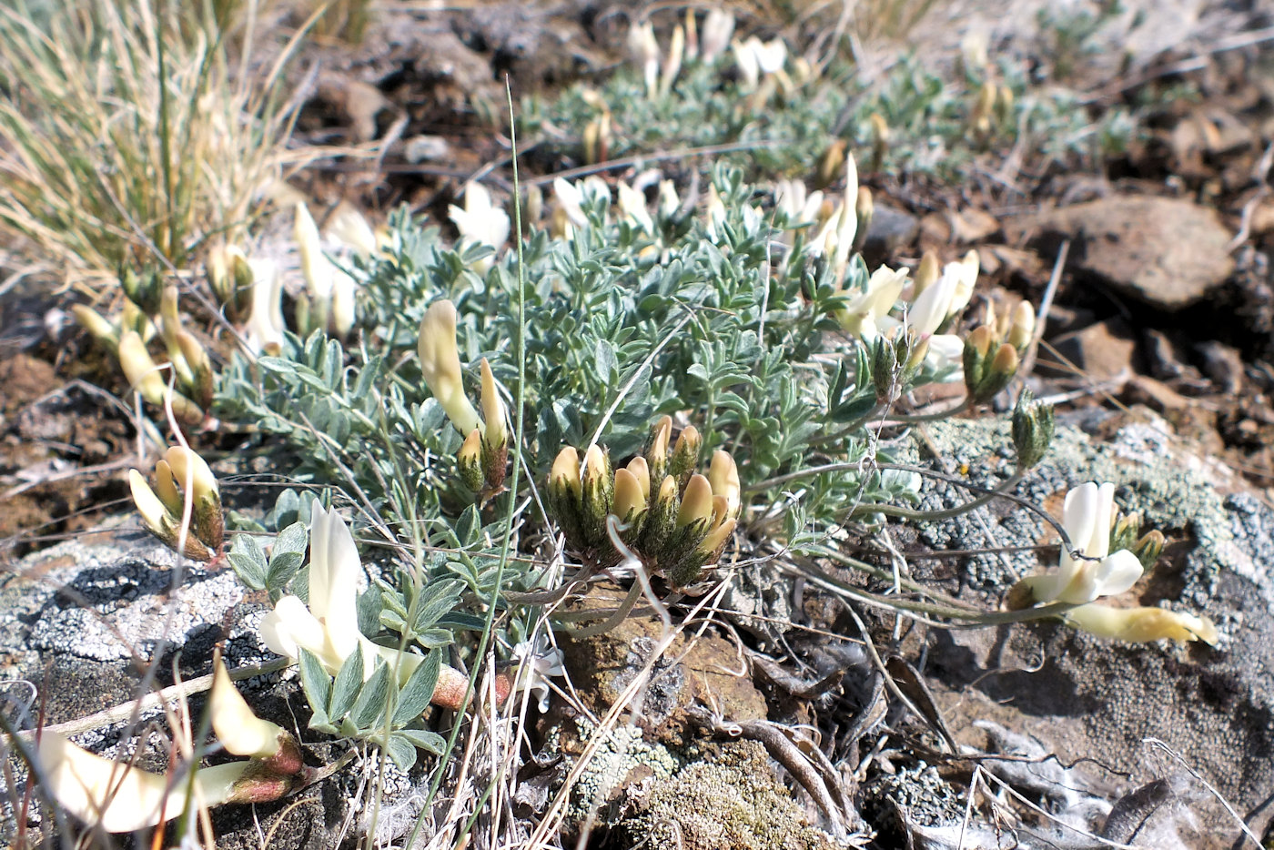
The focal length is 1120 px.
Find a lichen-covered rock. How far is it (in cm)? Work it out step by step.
Location: (1142, 245)
Opposite edges: (1015, 222), (1233, 265)
Apparent size = sqrt((1233 - 1015)^2 + (265 - 222)^2) = 222 px
Real size ≈ 6.1 cm
Depth = focal length * real size / apparent size = 1120 * 6.1 / 222 = 30.8 cm
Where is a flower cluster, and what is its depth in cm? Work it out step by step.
Location: (172, 789)
Opposite edges: (47, 792), (299, 748)
Apparent size = sqrt((299 - 47)^2 + (792 - 748)^2) = 256 px
Real size ≈ 3.1 cm
Depth = focal length * real size / apparent size = 1120 * 3.1 / 256 = 13.6 cm
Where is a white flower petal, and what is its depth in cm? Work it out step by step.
Location: (334, 579)
Opposite edges: (328, 510), (343, 656)
Apparent size = sqrt((343 - 328)^2 + (656 - 510)^2) = 147 px
Real size ≈ 1.9 cm
Depth = focal length * real size / apparent size = 1120 * 1.9 / 147 = 14.5 cm
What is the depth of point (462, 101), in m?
0.38
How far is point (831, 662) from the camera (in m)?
0.19
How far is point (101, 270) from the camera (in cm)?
29.1
